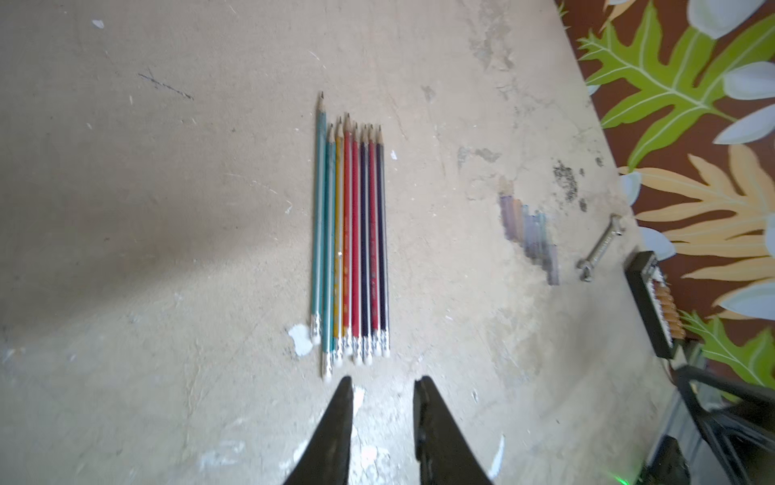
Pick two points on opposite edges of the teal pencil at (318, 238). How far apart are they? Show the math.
Physical size ~ 19.0 cm
Opposite edges: (315, 344), (323, 94)
Size in the image = sqrt((323 - 315)**2 + (344 - 94)**2) = 250 px
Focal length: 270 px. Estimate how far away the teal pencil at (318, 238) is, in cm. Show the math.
Distance from the camera = focal length * physical size / size in the image = 270 * 19.0 / 250 = 20.5 cm
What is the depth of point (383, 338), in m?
0.222
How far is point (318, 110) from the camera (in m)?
0.227
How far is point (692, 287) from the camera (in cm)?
48.4
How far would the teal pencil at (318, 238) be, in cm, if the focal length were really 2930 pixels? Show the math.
Distance from the camera = focal length * physical size / size in the image = 2930 * 19.0 / 250 = 222.7 cm
